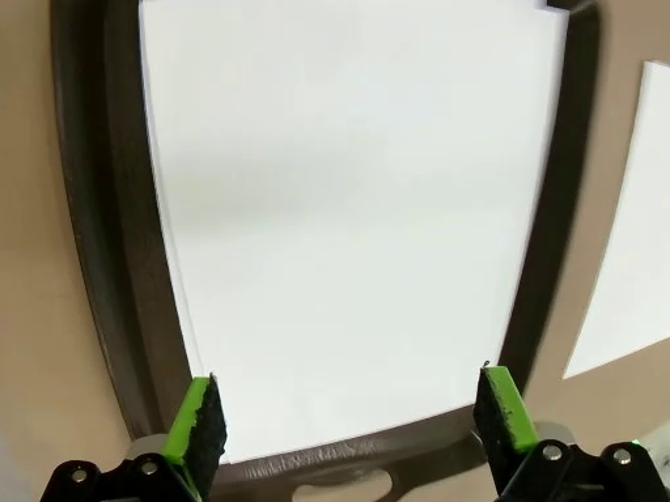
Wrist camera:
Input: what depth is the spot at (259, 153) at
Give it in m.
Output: Somewhere near 0.226 m.
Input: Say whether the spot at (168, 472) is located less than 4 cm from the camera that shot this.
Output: No.
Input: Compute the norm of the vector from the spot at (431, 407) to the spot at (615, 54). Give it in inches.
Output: Straight line: 11.8 in.
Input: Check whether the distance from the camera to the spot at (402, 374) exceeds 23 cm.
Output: Yes.
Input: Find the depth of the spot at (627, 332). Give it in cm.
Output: Maybe 42.3 cm.
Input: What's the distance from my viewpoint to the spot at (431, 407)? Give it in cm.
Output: That's 35.6 cm.
